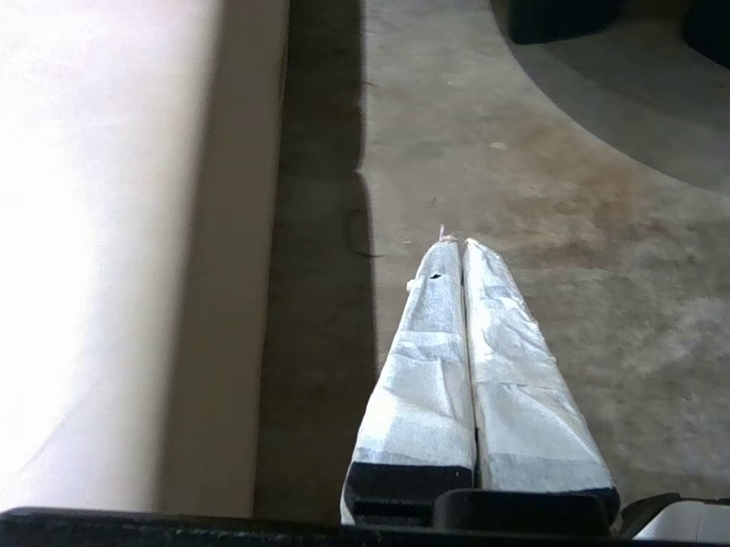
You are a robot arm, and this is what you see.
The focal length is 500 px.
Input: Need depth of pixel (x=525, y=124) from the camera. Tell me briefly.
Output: Roughly 34.8 in from the viewpoint.
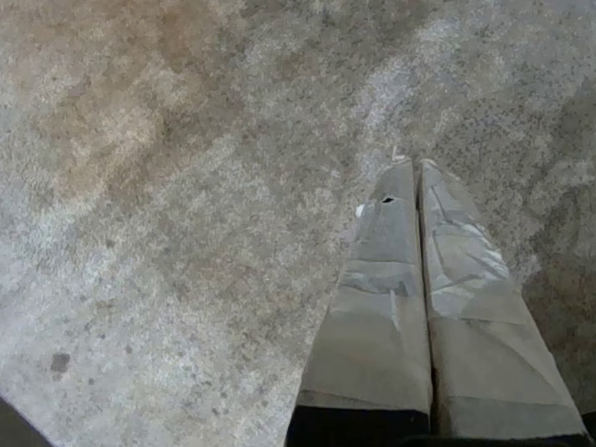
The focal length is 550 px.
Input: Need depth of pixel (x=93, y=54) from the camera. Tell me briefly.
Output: Roughly 22.3 in from the viewpoint.
